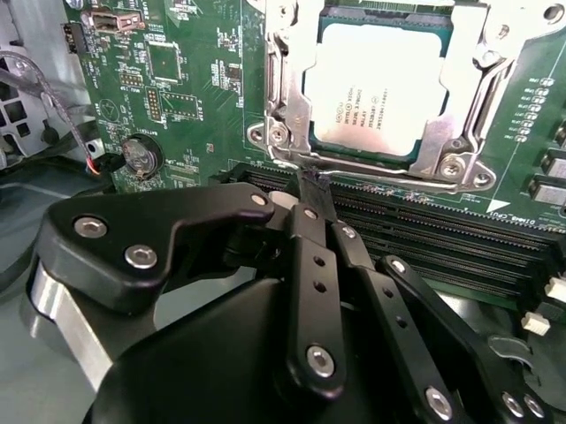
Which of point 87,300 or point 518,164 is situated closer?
point 87,300

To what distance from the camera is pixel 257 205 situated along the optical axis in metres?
0.113

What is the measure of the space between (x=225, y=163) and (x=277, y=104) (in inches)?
1.82

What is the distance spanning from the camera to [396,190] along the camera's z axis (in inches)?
5.86

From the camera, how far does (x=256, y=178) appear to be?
16.7cm

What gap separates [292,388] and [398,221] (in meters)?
0.108

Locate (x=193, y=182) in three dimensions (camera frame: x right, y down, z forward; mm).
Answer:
(-48, -14, 189)

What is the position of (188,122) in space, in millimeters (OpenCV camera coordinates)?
(-45, -42, 168)

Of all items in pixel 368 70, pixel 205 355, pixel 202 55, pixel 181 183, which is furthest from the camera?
pixel 181 183

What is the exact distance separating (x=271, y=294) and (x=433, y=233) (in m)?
0.094

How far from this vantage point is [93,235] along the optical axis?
7.3 centimetres

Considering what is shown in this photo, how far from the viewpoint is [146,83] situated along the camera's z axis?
0.540 ft

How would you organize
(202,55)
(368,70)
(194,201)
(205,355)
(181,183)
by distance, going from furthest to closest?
(181,183) → (202,55) → (368,70) → (194,201) → (205,355)

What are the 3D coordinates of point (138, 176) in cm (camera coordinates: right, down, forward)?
(-7.8, -1.8, 19.0)

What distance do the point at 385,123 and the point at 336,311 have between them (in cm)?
7.7

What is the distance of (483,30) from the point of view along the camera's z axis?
10.4 centimetres

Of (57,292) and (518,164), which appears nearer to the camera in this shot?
(57,292)

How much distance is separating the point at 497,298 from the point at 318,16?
14.2 centimetres

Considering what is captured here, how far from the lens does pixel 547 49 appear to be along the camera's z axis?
10.5cm

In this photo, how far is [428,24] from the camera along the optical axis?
10.8cm

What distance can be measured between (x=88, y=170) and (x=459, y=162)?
0.582ft

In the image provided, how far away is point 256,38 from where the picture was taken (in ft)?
0.443

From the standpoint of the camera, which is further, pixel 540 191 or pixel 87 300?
pixel 540 191
